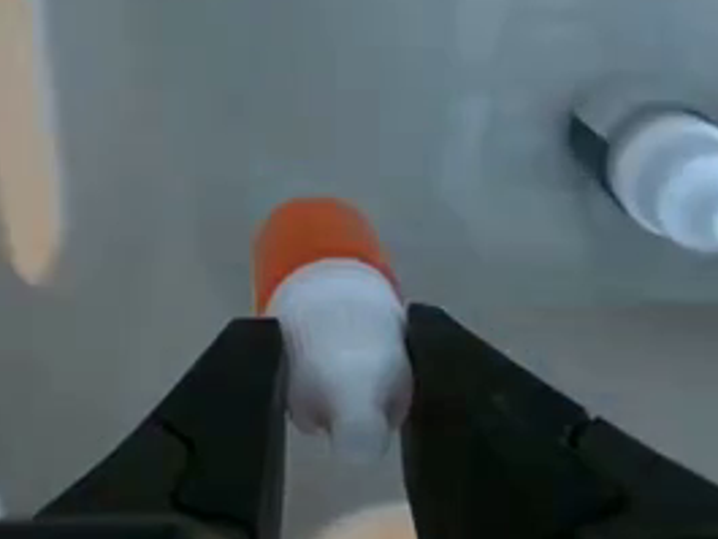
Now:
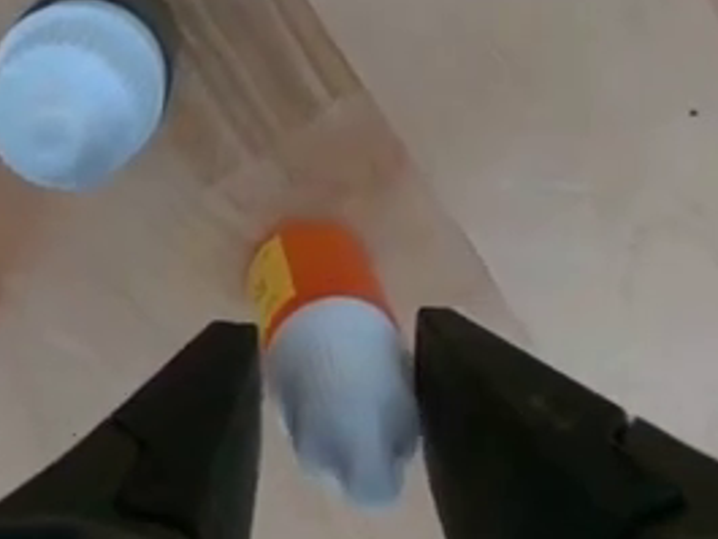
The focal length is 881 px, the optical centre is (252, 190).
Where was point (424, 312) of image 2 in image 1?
on the gripper
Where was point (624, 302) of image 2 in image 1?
out of view
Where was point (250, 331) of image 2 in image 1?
on the gripper
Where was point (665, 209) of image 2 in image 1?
out of view
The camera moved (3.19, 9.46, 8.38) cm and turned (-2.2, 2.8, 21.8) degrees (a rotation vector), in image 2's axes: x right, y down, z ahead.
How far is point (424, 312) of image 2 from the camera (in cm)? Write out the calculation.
In image 1: it moves with the camera, so can't triangulate
Depth ~ 10.4 cm
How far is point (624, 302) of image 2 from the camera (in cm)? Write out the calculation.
In image 1: out of view, so can't triangulate
Depth ~ 13.9 cm
